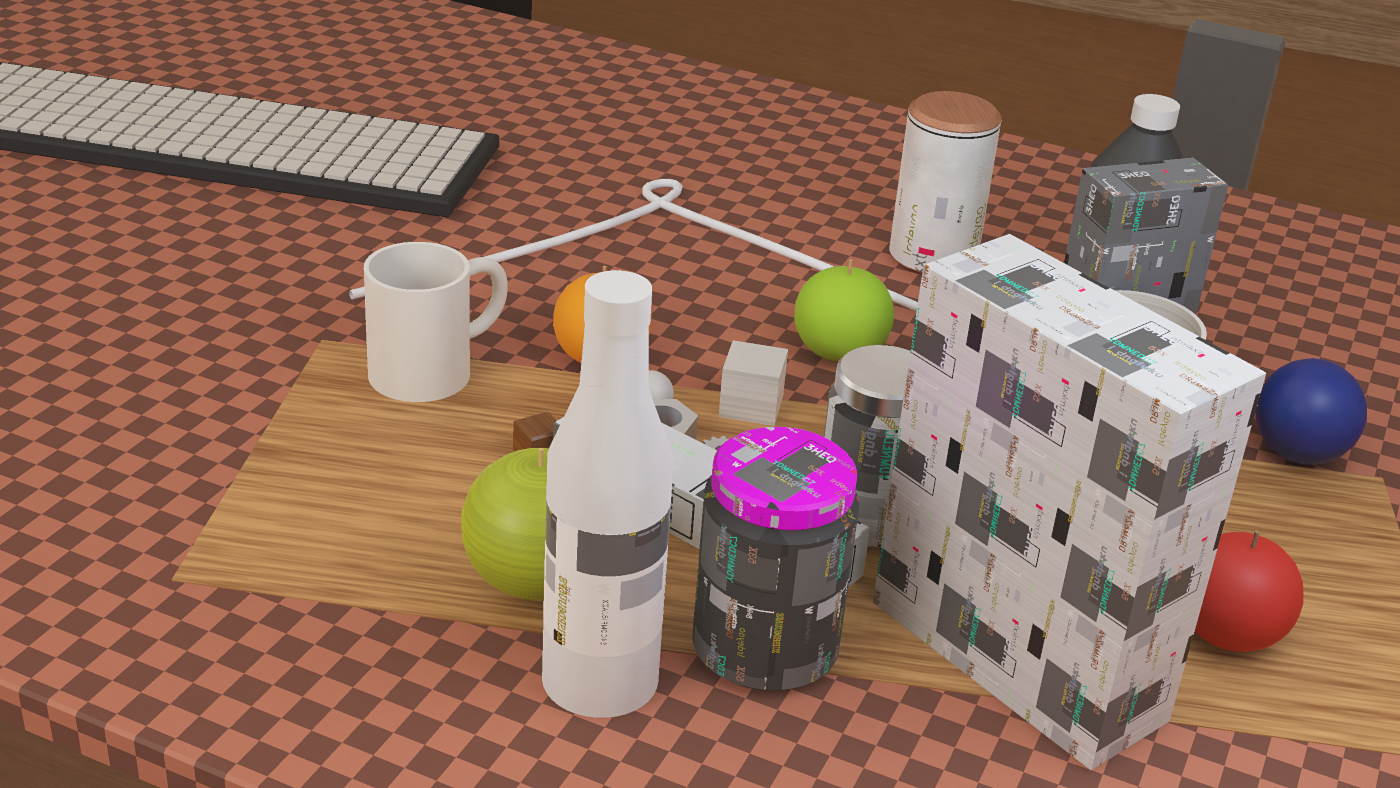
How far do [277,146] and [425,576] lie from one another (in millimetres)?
530

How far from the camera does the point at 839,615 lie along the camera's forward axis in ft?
3.008

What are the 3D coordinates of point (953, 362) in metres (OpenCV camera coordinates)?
(0.124, -0.015, 0.880)

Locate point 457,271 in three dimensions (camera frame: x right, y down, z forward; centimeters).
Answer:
(-15.4, -7.8, 113.8)

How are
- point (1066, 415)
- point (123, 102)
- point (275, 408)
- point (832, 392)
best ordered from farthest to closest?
point (123, 102) → point (275, 408) → point (832, 392) → point (1066, 415)

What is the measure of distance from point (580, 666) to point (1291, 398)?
1.620 feet

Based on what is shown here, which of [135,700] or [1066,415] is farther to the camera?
[135,700]

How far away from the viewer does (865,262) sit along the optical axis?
52.33 inches

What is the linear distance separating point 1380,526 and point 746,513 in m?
0.447

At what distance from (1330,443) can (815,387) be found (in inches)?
12.69

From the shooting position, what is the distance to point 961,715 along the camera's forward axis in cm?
92.0

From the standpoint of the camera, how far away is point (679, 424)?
1.092 metres

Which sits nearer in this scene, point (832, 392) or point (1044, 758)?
point (1044, 758)

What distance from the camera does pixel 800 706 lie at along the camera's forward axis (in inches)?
36.14

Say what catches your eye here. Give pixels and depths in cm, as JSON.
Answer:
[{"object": "cube", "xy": [753, 383], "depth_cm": 112.1}, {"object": "bottle", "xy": [607, 515], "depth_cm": 83.2}]

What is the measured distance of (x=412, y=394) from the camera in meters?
1.127

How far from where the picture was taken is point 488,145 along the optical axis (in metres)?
1.425

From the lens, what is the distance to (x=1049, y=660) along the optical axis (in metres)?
0.890
